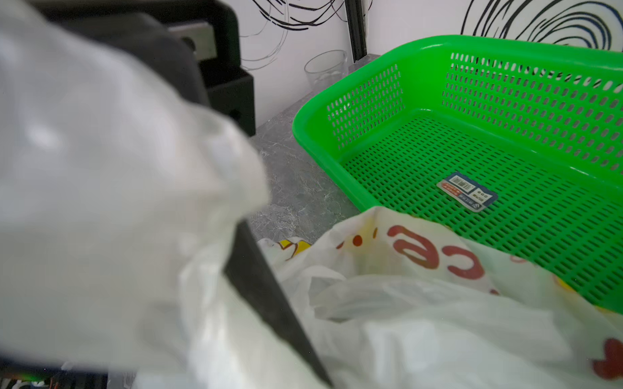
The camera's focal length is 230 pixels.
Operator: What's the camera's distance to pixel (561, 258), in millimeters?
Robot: 201 mm
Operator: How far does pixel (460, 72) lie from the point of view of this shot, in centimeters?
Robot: 31.6 cm
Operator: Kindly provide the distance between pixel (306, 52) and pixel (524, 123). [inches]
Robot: 19.3 in
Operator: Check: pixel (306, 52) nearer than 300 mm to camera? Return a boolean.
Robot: false
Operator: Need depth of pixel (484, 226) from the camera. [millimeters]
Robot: 237 mm
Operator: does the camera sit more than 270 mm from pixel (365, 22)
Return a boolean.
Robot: true
